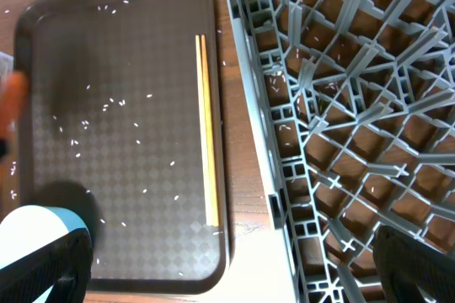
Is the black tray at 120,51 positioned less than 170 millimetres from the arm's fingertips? no
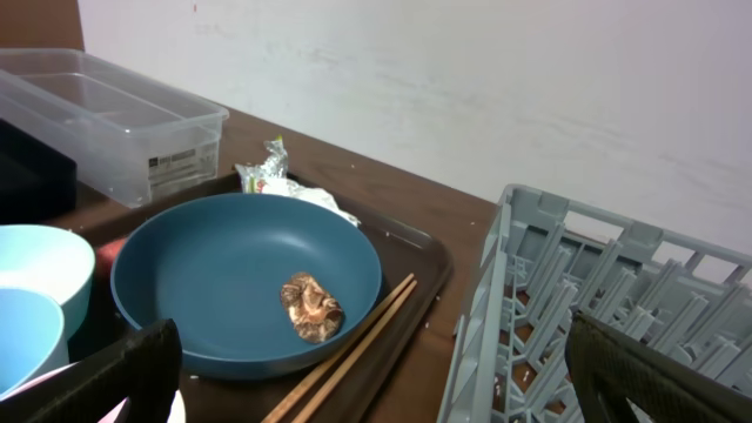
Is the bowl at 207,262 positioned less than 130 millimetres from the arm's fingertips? no
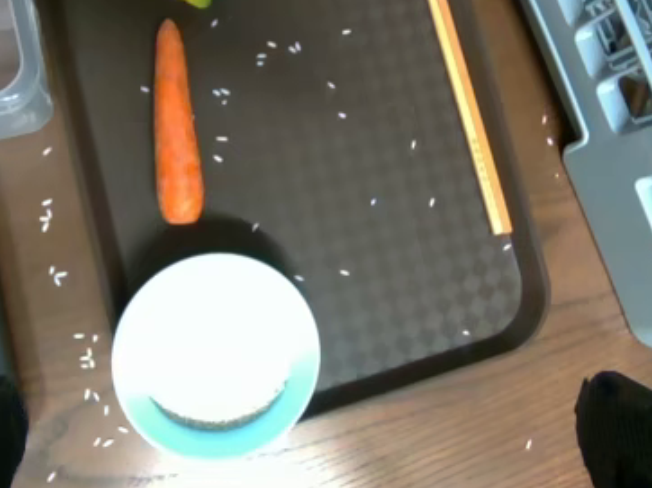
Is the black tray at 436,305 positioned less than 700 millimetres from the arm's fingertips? yes
